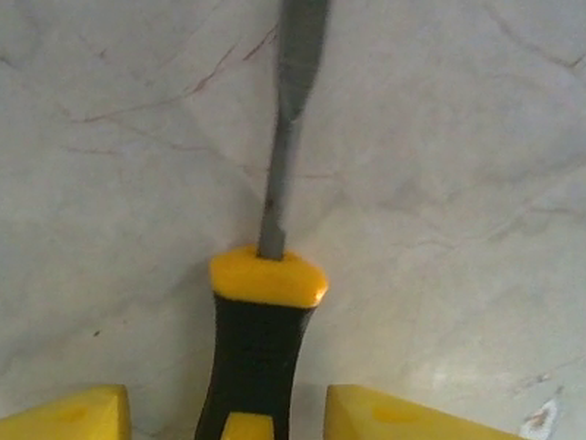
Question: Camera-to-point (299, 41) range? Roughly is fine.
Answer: approximately 84 mm

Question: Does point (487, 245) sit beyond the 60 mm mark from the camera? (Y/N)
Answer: Y

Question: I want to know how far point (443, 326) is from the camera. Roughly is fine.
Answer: approximately 99 mm

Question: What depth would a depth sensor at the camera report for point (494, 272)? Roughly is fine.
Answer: approximately 97 mm

